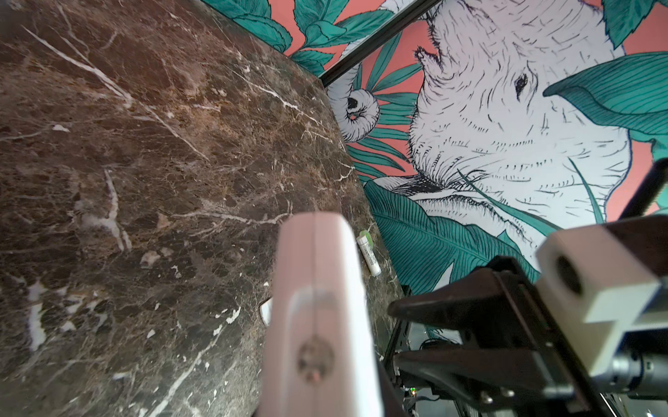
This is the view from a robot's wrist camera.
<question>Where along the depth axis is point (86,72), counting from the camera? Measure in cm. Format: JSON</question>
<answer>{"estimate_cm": 22.3}</answer>
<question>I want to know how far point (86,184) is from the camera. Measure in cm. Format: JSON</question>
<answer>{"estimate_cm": 19.5}</answer>
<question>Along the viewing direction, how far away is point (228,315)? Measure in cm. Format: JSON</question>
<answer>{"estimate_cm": 25.7}</answer>
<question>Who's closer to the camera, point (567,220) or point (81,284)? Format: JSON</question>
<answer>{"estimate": "point (81,284)"}</answer>
